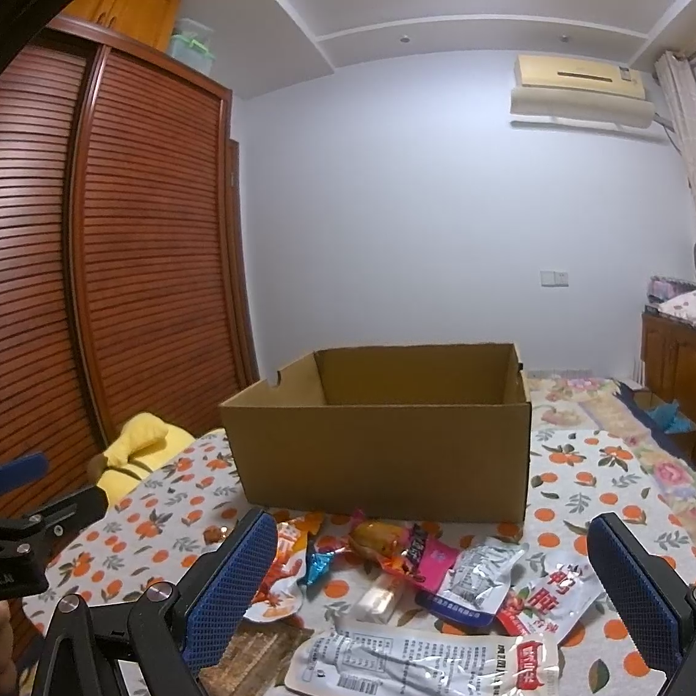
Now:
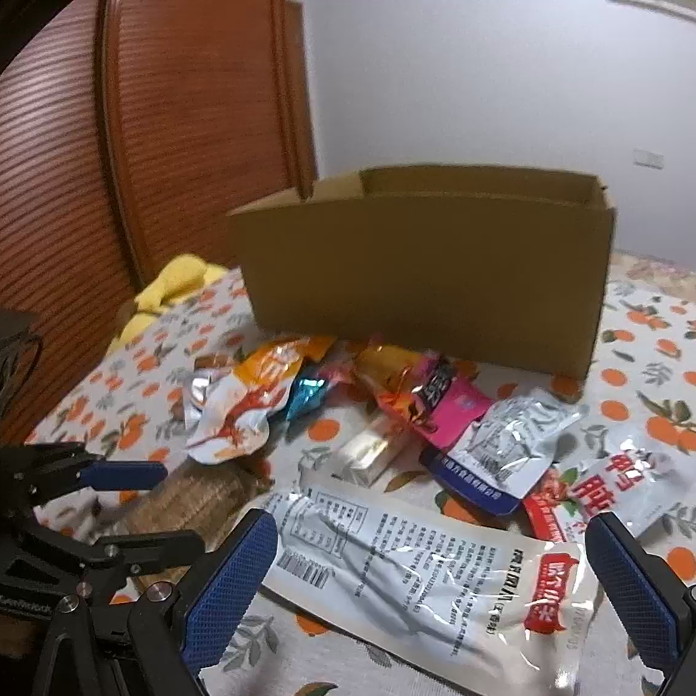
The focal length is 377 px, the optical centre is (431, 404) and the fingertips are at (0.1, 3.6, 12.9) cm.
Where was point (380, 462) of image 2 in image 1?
[390, 607]
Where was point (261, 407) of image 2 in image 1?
[286, 576]
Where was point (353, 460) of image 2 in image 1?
[371, 608]
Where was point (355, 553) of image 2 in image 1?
[394, 667]
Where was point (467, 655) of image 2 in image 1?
out of view
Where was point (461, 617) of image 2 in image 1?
[475, 691]
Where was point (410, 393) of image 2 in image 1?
[400, 556]
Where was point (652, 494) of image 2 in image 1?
[583, 591]
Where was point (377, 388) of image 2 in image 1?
[378, 556]
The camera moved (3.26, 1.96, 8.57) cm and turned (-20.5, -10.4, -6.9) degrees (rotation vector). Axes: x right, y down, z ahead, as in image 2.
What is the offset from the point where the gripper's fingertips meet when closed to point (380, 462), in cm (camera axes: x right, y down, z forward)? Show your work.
In image 1: (390, 607)
Lens distortion: too large to triangulate
Depth by eye: about 19.4 cm
Right of the camera = (x - centre x) * depth / focal length = (380 - 431) * 19.4 / 377 = -2.6 cm
Down from the camera = (y - centre y) * depth / focal length = (462 - 404) * 19.4 / 377 = 3.0 cm
From the fingertips = (right, down, depth) - fingertips = (-2.6, 3.0, 19.4) - (0.1, 3.6, 12.9) = (-2.7, -0.6, 6.5) cm
Between the fingers? no
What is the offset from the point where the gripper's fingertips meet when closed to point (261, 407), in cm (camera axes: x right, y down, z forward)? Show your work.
In image 1: (286, 576)
Lens distortion: too large to triangulate
Depth by eye: about 21.4 cm
Right of the camera: about -10.4 cm
Down from the camera: about 0.2 cm
From the fingertips = (right, down, depth) - fingertips = (-10.4, 0.2, 21.4) - (0.1, 3.6, 12.9) = (-10.5, -3.4, 8.5) cm
Between the fingers? no
